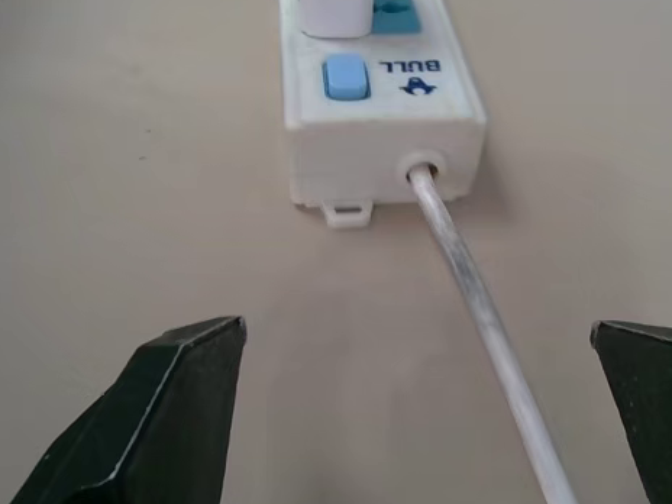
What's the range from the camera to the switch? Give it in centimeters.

Roughly 17.3 cm

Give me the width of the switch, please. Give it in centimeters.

Roughly 1.4 cm

